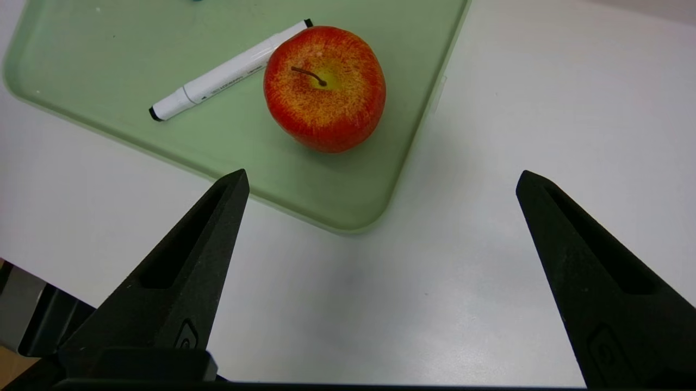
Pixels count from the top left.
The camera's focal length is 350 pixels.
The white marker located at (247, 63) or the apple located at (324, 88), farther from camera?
The white marker
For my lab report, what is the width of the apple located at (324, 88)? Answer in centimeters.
About 7.2 centimeters
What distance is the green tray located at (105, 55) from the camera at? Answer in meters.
About 0.318 meters
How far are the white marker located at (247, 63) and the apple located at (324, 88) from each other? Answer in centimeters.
About 9.8 centimeters
